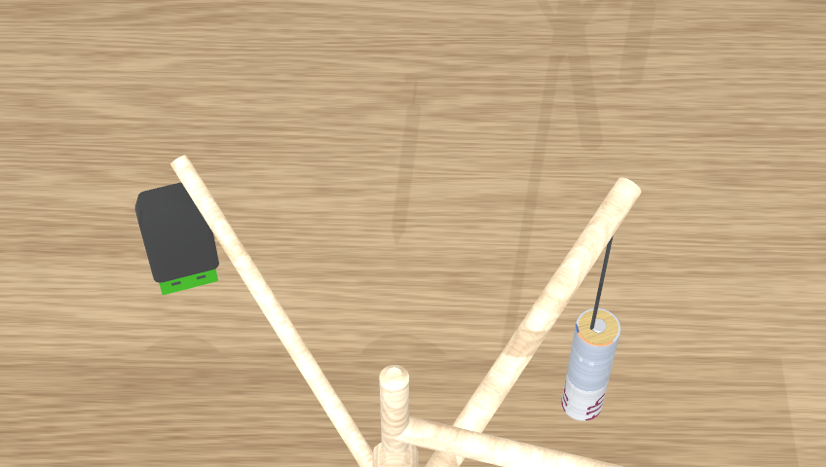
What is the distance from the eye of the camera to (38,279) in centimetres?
170.6

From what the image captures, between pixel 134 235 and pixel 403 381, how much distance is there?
1417mm

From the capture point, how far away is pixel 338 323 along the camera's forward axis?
5.484ft

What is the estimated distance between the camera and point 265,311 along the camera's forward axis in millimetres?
443

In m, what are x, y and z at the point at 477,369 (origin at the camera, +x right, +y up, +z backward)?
(0.076, -0.160, -1.636)

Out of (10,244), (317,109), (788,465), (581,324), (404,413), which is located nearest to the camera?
(404,413)

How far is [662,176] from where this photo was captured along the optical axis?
1803mm

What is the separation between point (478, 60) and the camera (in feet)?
6.294

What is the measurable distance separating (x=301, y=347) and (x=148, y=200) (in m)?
0.071

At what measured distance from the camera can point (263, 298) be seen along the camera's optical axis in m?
0.442

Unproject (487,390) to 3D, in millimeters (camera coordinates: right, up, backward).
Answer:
(25, -53, -470)

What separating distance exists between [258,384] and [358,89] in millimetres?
470

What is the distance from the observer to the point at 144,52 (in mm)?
1925

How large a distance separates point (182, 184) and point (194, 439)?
1163mm

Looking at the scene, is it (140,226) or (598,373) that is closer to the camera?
(140,226)

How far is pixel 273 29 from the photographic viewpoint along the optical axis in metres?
1.951

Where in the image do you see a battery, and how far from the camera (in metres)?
(590, 364), 0.573 metres

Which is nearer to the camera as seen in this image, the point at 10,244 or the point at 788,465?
the point at 788,465
